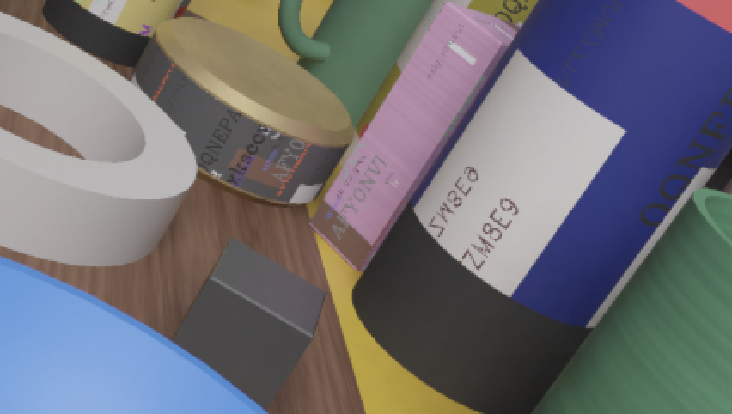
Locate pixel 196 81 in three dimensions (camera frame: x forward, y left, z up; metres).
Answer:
(0.468, 0.059, 0.044)

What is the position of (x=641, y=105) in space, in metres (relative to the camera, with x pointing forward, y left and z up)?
(0.401, -0.080, 0.030)

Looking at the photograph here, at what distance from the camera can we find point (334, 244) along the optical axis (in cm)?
49.0

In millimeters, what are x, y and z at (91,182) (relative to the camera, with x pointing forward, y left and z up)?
(367, 75, 7)

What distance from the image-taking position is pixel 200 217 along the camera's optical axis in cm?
45.1

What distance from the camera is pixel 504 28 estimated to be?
0.482 metres

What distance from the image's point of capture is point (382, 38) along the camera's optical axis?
0.615m

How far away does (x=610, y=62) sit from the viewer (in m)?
0.401

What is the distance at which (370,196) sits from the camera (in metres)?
0.482

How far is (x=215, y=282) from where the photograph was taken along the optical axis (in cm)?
34.2

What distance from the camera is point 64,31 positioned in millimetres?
529

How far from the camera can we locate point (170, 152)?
1.372ft
